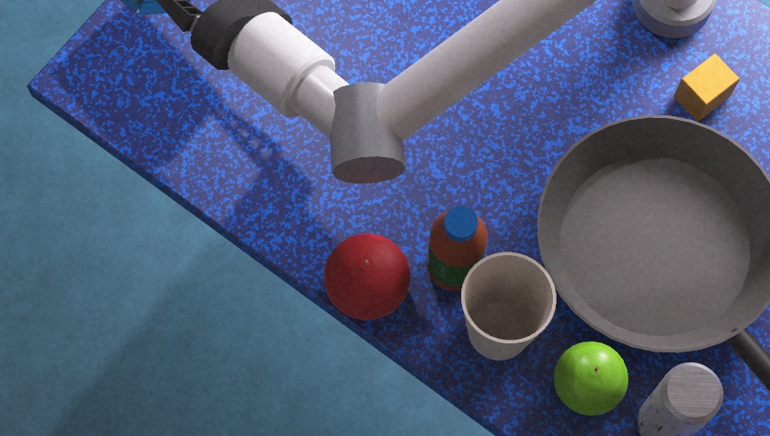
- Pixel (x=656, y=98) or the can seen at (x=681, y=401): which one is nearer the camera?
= can seen at (x=681, y=401)
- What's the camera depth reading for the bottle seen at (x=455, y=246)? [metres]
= 1.3
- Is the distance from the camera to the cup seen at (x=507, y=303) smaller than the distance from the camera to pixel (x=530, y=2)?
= No
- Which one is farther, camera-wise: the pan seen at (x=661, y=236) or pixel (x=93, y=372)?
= pixel (x=93, y=372)
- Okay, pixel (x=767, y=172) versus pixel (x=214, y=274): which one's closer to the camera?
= pixel (x=767, y=172)
